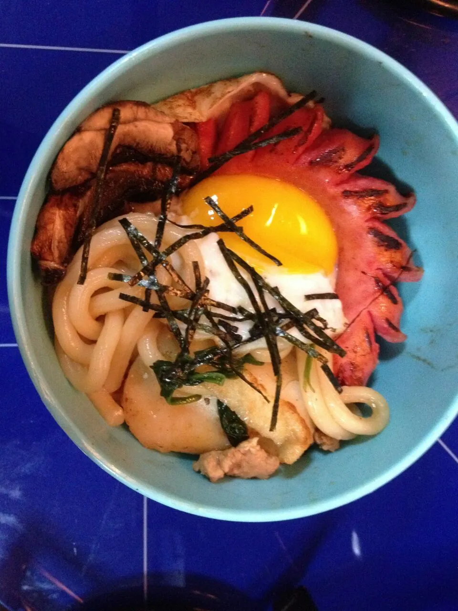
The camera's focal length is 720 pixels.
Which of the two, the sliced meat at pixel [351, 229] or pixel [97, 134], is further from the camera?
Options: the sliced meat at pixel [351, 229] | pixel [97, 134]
the sliced meat at pixel [351, 229]

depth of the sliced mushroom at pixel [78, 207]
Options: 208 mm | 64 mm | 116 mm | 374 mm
208 mm

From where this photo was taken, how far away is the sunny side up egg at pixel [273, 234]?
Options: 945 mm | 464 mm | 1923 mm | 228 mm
228 mm

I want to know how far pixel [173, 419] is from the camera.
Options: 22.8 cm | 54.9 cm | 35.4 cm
22.8 cm

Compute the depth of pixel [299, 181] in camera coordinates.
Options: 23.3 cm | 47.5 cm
23.3 cm

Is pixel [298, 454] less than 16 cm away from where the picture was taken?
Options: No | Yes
No

